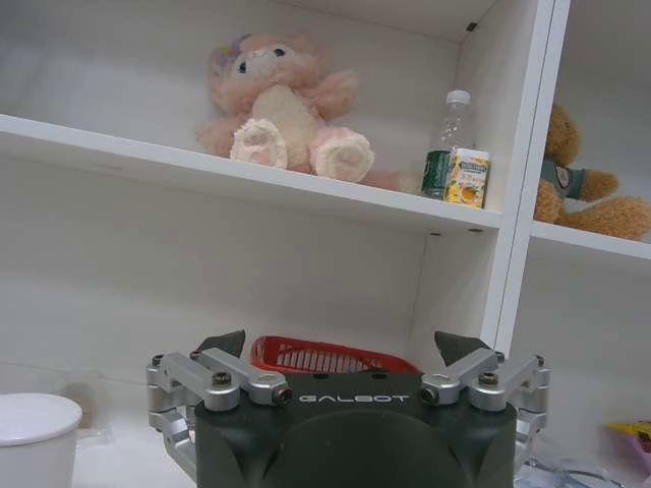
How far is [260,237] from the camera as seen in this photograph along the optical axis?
664 millimetres

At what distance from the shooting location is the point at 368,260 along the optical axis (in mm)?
679

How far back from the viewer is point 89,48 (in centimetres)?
64.3

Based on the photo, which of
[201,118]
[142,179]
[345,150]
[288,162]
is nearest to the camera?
[345,150]

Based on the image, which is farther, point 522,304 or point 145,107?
point 522,304

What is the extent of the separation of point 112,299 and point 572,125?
0.772m

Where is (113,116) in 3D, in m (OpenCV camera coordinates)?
(-0.340, -0.214, 0.646)

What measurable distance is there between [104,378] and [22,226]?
279 millimetres

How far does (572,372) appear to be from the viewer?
0.714 metres

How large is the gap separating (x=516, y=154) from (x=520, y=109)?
0.172ft

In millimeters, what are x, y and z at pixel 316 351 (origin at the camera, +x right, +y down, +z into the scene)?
(-7, 173, 660)

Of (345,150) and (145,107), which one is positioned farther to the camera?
(145,107)

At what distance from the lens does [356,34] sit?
2.222 feet

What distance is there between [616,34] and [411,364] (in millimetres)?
594

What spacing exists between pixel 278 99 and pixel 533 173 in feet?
1.134

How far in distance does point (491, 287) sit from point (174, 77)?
22.90 inches

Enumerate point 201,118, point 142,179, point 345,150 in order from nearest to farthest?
point 345,150 < point 142,179 < point 201,118

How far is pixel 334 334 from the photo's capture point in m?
0.674

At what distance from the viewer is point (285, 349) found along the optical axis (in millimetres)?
654

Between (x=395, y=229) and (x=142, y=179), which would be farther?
(x=395, y=229)

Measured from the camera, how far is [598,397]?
2.356 feet

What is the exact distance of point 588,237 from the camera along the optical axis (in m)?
0.460

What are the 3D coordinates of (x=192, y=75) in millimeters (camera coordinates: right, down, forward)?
(-213, -285, 656)
